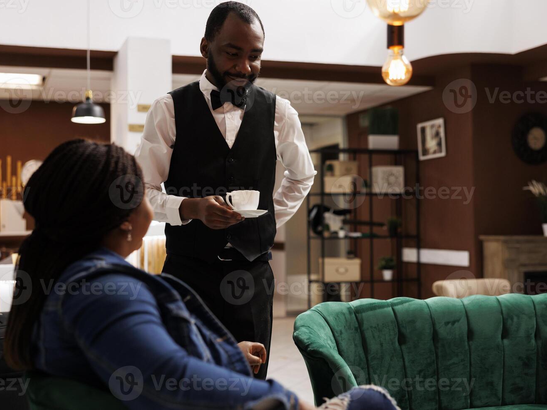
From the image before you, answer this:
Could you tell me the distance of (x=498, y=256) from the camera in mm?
5961

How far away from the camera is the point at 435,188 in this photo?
6898 millimetres

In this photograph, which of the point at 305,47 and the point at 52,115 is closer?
the point at 305,47

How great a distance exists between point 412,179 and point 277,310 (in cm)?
259

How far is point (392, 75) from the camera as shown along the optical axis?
14.7ft

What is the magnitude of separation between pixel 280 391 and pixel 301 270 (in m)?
7.88

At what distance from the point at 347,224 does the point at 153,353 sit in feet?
23.8

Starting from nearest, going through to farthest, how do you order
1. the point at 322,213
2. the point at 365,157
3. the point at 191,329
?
the point at 191,329 < the point at 322,213 < the point at 365,157

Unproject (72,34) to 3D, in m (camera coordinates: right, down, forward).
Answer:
(-1.84, -1.56, 5.51)

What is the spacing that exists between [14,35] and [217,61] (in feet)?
14.3

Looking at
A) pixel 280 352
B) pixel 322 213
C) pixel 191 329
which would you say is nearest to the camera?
pixel 191 329

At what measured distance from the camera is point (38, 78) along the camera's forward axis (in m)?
7.01

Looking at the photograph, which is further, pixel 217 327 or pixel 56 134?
pixel 56 134

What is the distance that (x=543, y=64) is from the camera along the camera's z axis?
20.2ft

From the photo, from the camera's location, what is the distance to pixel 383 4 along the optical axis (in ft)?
8.21

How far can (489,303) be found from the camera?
2.33 meters

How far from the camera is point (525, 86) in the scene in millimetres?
6463

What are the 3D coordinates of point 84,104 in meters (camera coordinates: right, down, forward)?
(-1.74, -0.92, 5.54)

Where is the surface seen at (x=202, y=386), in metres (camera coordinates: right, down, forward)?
(-0.10, 0.25, 0.82)

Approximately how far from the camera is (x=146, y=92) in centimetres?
543

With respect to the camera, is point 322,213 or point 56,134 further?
point 56,134

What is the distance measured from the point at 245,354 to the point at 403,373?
1022mm

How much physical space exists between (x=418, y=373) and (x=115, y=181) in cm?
156
